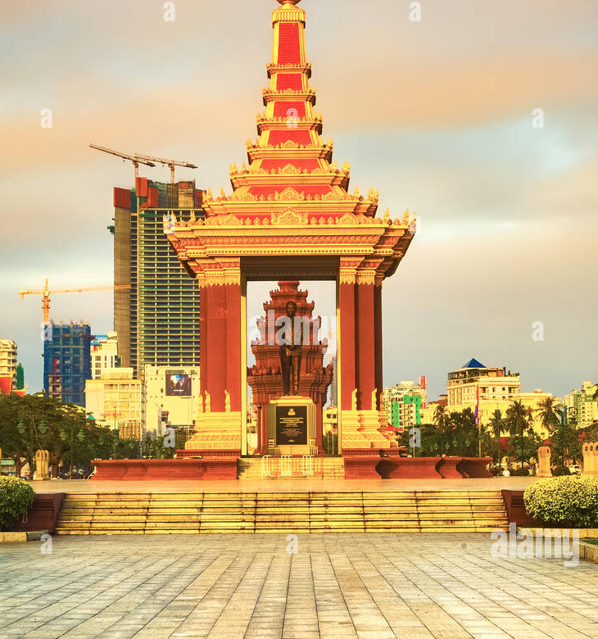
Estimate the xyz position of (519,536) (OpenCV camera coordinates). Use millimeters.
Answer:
(4843, 4753, 21532)

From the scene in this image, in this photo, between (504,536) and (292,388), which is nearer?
(504,536)

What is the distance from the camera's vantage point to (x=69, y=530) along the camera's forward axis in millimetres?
23396

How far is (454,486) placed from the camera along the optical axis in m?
28.7

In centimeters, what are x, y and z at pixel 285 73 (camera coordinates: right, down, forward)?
(-61, -1093, 4465)

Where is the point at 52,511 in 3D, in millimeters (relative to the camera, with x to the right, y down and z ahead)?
(-5917, 4598, 23463)

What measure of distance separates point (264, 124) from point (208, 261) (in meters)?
7.27

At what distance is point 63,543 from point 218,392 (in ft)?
61.9

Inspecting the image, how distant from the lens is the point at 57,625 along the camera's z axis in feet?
34.8

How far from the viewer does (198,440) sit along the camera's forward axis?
3816cm

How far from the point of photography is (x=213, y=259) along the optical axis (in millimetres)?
39938

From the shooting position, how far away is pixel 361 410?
38852 millimetres

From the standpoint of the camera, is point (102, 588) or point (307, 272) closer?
point (102, 588)

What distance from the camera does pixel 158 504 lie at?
2452 centimetres

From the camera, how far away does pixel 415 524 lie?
23.5m

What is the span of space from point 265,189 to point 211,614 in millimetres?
30662

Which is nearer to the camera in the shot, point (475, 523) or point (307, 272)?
point (475, 523)

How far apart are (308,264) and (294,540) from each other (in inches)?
851

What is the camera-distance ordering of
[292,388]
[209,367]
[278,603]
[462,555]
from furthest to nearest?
[292,388]
[209,367]
[462,555]
[278,603]

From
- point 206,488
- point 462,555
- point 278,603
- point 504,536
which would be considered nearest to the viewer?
point 278,603

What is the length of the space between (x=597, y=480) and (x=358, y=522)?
5823 millimetres

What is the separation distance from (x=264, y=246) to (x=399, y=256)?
232 inches

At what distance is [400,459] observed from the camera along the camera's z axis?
36.1 meters
